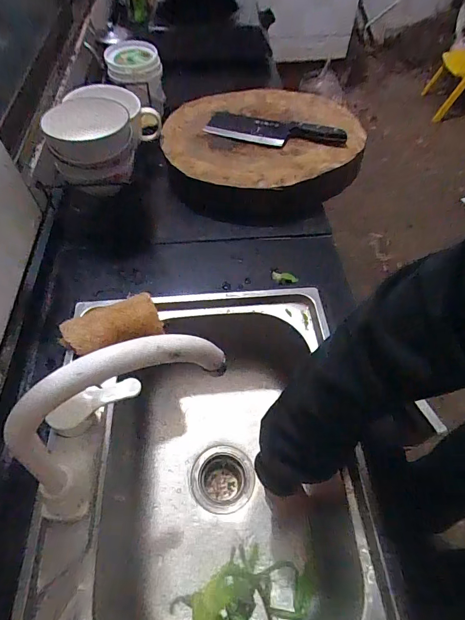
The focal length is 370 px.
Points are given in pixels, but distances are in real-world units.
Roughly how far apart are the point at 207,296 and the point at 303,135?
0.400 meters

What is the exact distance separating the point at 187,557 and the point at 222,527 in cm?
6.7

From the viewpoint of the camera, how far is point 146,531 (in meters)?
0.589

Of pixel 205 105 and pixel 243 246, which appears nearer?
pixel 243 246

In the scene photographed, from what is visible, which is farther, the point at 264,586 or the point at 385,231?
the point at 385,231

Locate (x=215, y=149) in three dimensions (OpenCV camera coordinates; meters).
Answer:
(-0.036, -0.331, 0.756)

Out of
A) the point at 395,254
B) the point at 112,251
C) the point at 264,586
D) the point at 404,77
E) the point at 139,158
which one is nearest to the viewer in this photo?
the point at 264,586

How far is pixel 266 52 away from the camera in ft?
3.624

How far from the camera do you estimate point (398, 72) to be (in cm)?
212.2

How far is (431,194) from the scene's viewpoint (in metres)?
1.835

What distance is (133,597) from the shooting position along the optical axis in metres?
0.528

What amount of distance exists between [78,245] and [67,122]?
21.3 centimetres

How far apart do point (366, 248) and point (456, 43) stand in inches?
51.48

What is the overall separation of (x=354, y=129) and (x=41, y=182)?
61.1cm

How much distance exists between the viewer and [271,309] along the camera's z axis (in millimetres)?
638

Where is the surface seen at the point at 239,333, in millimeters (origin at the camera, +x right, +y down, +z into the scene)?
(13, 43, 670)

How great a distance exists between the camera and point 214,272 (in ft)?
2.273

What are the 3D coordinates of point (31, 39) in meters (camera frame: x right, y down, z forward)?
(-0.549, -0.740, 1.001)

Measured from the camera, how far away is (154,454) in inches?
26.27

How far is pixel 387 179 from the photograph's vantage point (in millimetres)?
1838

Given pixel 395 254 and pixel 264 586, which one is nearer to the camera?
pixel 264 586

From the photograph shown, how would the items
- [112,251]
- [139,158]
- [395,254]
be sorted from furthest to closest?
1. [395,254]
2. [139,158]
3. [112,251]

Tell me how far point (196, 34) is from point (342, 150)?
1.843ft
